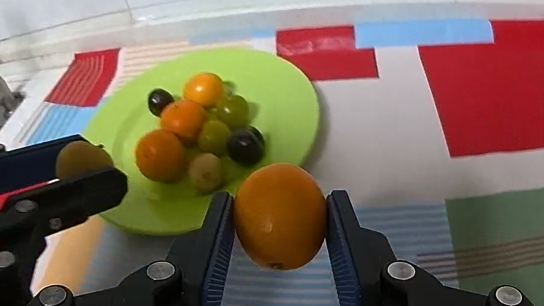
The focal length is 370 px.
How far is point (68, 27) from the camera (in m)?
0.46
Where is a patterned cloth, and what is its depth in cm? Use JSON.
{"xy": [530, 161], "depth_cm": 23.4}
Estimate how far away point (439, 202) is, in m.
0.23
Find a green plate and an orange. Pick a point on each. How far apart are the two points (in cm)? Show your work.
Green plate: at (285, 108), depth ≈ 30.8 cm
Orange: at (278, 204), depth ≈ 10.5 cm
Difference across the image ≈ 2.6 cm
Depth difference = 30.8 - 10.5 = 20.3 cm
Distance = √(difference across the image² + depth difference²) = √(2.6² + 20.3²) = 20.5 cm
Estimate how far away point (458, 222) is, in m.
0.21
